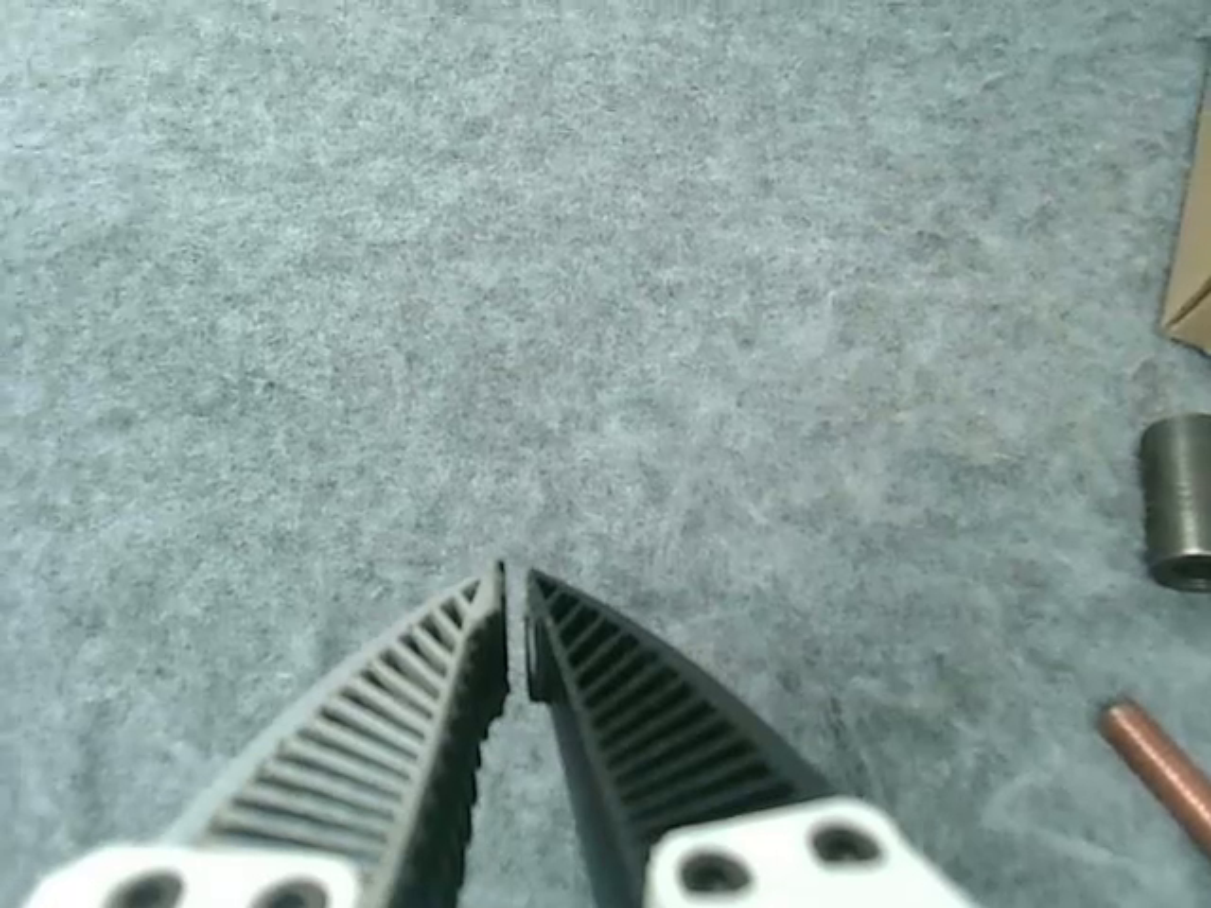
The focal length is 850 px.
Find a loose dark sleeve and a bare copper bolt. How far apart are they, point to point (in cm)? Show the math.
Loose dark sleeve: pixel (1181, 498), depth ≈ 17.2 cm
Bare copper bolt: pixel (1158, 757), depth ≈ 15.8 cm
Offset in the image plane ≈ 4.9 cm
Depth offset = 17.2 − 15.8 = 1.4 cm
Distance = √(offset in the image plane² + depth offset²) = √(4.9² + 1.4²) = 5.1 cm
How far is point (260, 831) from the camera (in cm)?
8.0
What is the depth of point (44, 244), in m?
0.218
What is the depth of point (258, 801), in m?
0.083
